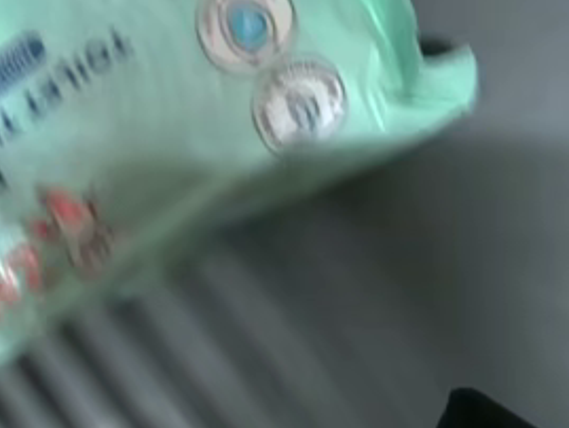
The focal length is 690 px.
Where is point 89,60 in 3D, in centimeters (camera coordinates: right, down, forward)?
(-3.1, -2.4, 10.4)

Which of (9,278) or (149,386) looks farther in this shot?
(149,386)

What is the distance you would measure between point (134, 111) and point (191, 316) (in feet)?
0.158

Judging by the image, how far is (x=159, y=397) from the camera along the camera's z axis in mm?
141

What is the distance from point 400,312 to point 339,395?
20mm

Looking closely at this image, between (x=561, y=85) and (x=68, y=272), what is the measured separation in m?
0.086

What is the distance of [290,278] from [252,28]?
0.049 meters

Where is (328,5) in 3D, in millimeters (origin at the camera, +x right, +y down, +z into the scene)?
(6, -31, 103)

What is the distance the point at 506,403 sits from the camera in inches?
5.11

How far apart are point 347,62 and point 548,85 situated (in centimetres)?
3.5

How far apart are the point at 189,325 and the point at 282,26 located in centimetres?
6.3

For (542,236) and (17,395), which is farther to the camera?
(17,395)

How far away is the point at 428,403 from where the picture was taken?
0.132 meters

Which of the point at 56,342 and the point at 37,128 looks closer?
the point at 37,128

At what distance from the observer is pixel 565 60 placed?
0.380ft

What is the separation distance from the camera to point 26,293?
0.367ft

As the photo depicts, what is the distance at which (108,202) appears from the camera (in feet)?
0.354

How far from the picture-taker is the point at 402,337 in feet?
0.427

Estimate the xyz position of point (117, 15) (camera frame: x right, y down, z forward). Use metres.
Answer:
(-0.026, -0.031, 0.103)

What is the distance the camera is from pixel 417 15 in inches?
4.62

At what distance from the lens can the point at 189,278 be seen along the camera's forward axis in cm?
13.4
